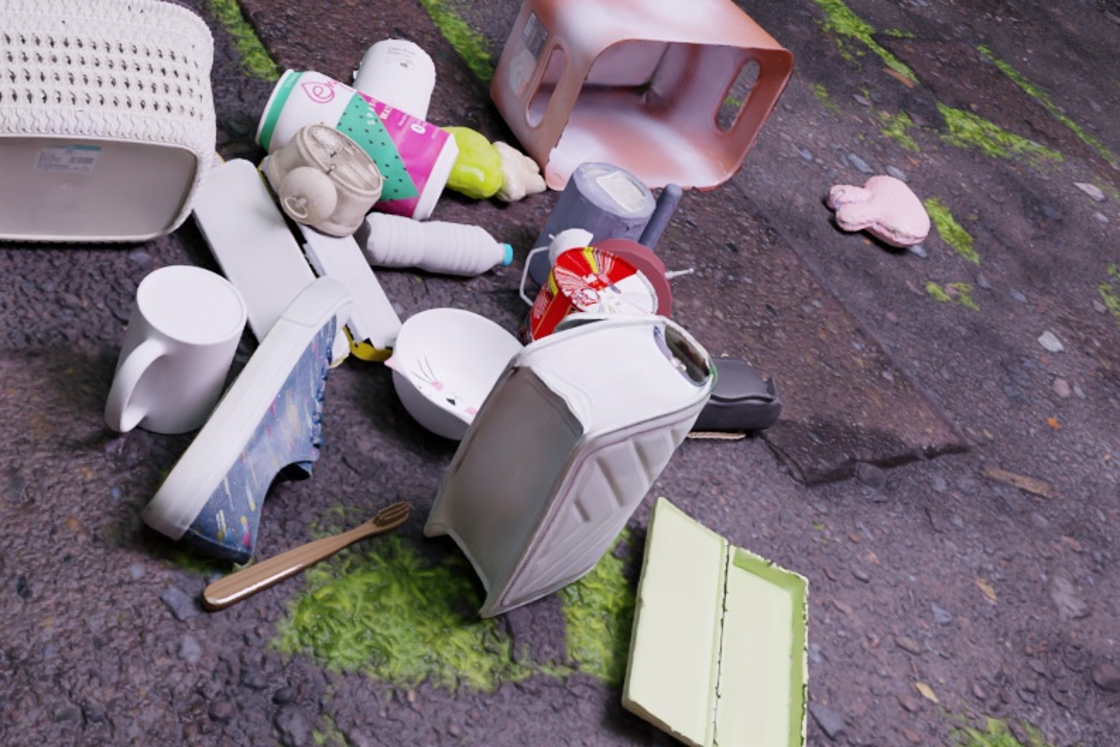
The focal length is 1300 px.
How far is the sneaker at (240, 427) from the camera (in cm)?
87.3
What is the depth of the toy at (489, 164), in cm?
123.6
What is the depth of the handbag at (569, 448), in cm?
85.7
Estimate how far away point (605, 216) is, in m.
1.122
